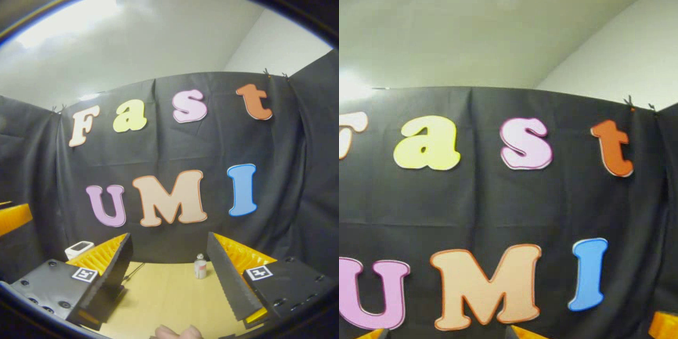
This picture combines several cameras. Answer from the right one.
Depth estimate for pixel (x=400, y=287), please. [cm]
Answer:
62.3 cm.
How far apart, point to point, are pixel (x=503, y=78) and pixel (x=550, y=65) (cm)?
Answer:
49.9 cm.
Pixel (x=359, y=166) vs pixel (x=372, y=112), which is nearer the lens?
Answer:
Pixel (x=359, y=166).
